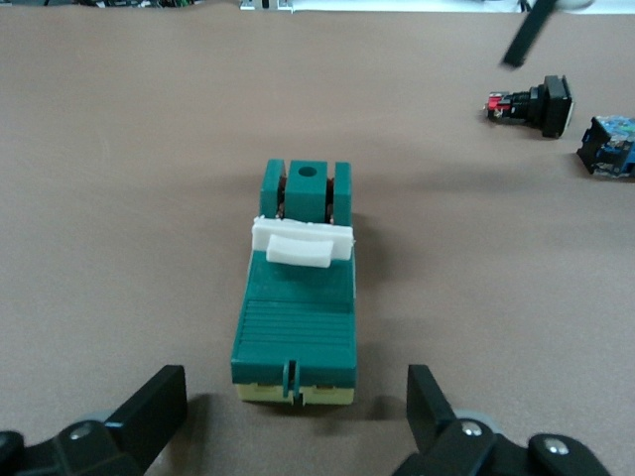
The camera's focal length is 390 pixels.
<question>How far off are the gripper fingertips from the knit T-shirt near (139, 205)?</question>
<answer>no knit T-shirt in this image</answer>
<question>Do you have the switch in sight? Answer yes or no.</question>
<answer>yes</answer>
